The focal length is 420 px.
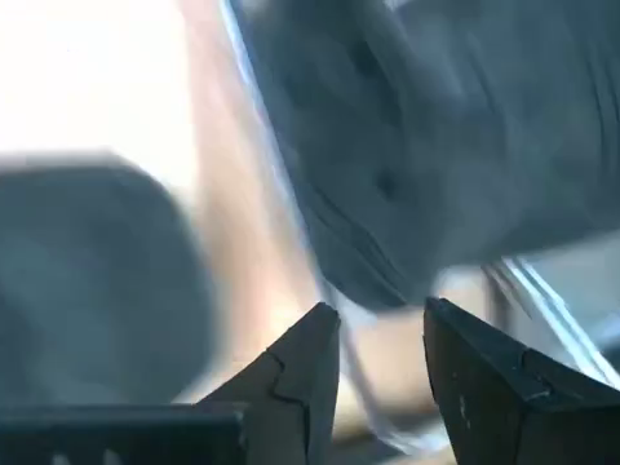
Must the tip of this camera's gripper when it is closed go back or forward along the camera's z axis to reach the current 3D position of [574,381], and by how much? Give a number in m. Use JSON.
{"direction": "back", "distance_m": 0.049}

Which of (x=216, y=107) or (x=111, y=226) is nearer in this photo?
(x=111, y=226)

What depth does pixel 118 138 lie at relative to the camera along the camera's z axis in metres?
0.226

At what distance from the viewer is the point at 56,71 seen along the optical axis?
21.7 cm

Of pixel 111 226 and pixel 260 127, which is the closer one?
pixel 111 226

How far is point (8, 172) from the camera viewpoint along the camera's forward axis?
8.30 inches

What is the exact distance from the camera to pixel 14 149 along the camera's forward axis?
0.214 m

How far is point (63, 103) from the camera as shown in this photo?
0.717 ft

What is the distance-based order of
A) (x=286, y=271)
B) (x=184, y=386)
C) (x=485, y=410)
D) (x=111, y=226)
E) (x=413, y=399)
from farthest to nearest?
(x=413, y=399), (x=286, y=271), (x=184, y=386), (x=111, y=226), (x=485, y=410)

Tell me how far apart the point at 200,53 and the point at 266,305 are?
0.484 feet

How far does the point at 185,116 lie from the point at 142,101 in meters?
0.022

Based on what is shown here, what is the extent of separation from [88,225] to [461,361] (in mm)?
186

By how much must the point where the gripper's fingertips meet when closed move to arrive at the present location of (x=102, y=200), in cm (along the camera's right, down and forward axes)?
(-11.6, -3.5, 9.7)

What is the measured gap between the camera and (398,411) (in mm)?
279

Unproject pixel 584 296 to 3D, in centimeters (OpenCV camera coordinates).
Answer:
(20.9, 4.9, 30.3)

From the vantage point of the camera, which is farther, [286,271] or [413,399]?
[413,399]

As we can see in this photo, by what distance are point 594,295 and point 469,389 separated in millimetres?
301

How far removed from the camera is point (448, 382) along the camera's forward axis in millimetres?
85

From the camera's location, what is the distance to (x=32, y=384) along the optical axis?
0.207 m

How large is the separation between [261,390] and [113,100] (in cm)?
21.0

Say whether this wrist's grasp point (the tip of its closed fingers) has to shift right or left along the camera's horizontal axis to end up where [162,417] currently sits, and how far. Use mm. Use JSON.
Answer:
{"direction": "left", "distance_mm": 30}

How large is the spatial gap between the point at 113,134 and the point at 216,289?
0.099 m

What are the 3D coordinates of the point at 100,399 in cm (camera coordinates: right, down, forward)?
(-10.5, 8.4, 21.4)

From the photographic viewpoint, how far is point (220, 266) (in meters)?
0.243

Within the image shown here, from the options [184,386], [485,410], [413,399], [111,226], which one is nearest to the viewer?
[485,410]

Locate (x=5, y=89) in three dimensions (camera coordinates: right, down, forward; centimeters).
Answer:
(-14.7, -6.9, 21.2)

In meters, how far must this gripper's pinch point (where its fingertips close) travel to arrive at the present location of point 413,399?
0.206
